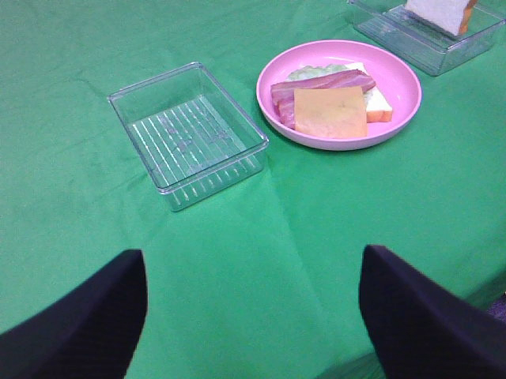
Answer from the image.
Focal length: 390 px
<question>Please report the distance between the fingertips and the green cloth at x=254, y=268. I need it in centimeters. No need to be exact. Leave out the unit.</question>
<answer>27</answer>
